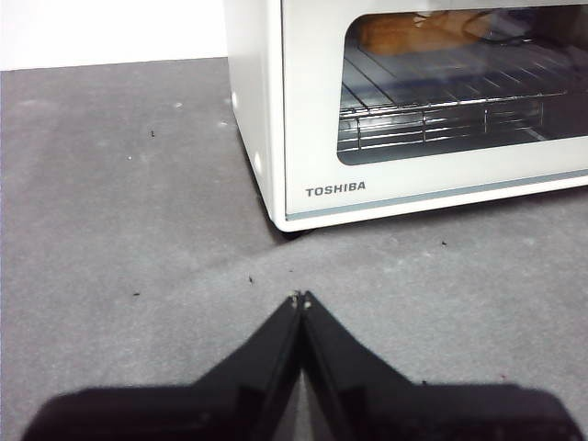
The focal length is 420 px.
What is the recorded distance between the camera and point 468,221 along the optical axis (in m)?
0.33

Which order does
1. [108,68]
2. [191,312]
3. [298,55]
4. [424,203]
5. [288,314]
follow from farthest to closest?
[108,68] → [424,203] → [191,312] → [298,55] → [288,314]

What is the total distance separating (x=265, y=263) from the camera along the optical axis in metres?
0.29

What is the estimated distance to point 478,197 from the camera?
0.30 metres

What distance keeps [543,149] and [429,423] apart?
0.985 ft

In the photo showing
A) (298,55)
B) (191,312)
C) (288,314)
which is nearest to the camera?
(288,314)

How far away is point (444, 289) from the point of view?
0.888 feet

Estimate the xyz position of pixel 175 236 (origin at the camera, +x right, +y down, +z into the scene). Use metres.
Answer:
(-0.094, 0.011, 0.311)

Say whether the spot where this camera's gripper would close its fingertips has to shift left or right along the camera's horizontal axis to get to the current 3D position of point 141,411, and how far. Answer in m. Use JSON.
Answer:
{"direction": "left", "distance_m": 0.021}

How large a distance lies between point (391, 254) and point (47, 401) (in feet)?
0.72

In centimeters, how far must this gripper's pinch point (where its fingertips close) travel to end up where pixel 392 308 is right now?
14.8

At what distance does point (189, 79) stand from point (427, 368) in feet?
1.65

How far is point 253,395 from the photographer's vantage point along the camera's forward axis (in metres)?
0.07

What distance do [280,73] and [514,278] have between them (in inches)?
7.92

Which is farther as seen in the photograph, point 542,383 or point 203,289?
point 203,289

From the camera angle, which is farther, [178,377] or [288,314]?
[178,377]

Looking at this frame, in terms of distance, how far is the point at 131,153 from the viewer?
40.9cm

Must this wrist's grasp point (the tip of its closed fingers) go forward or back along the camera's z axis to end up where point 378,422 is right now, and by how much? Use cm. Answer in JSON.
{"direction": "back", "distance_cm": 7.2}

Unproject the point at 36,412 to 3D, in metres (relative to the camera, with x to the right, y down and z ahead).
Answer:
(-0.129, 0.093, 0.204)

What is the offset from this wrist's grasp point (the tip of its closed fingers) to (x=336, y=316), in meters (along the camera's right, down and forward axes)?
(0.021, 0.028, 0.129)

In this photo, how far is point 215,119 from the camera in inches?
18.70

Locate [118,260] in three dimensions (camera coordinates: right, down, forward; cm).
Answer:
(-12.6, 2.7, 28.9)

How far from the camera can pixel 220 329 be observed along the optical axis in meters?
0.24

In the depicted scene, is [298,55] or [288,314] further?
[298,55]

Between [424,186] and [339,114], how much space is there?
8.8cm

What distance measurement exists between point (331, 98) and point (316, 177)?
2.02 inches

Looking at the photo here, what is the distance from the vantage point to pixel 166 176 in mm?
377
